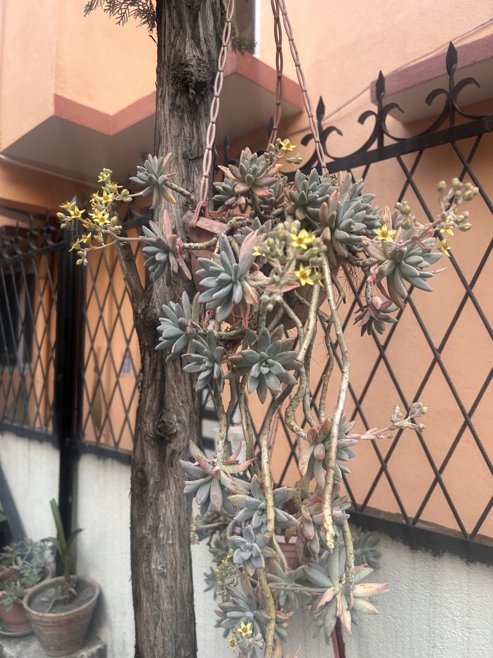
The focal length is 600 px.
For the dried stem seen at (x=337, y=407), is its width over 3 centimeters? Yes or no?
no
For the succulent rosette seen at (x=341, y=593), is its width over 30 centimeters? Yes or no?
no
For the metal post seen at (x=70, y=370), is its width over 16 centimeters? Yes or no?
no
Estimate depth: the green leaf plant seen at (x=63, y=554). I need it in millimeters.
~1898 millimeters
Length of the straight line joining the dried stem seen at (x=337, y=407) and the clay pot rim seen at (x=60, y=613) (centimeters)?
~134 centimeters
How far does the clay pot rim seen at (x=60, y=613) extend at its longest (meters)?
~0.24 meters
